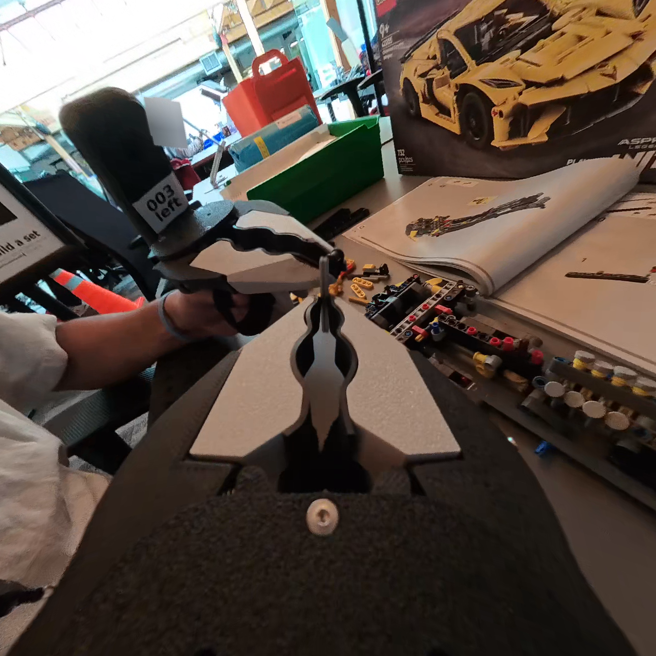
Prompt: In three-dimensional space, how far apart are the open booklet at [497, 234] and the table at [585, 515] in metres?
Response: 0.22

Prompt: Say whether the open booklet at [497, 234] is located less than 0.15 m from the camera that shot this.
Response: No

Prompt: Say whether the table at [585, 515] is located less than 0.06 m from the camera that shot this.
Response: No

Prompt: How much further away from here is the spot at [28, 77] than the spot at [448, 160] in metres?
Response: 3.60

